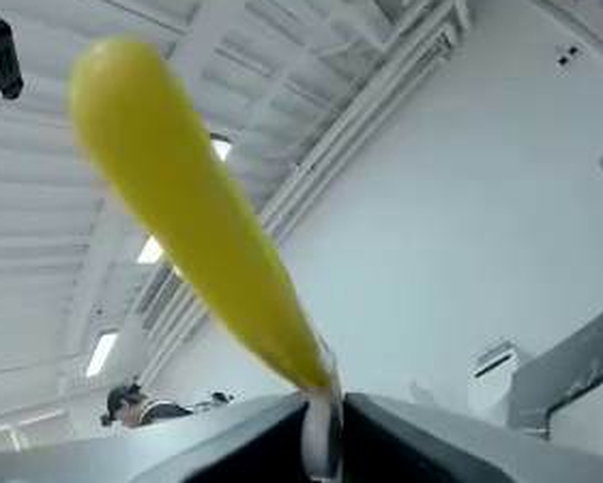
(1) Would you say the spot at (503,245) sits under 5 ft away from the camera?
Solution: no
(2) Estimate the camera's range to the spot at (464,125).
Solution: approximately 7.0 ft
(3) Please tell me the depth of the spot at (372,310) as seen from the camera.
Solution: approximately 8.6 ft
(4) distance the spot at (492,340) and the spot at (372,310)
Solution: approximately 3.2 ft
(5) I'd like the distance from the camera to the spot at (301,41).
Solution: approximately 6.3 ft
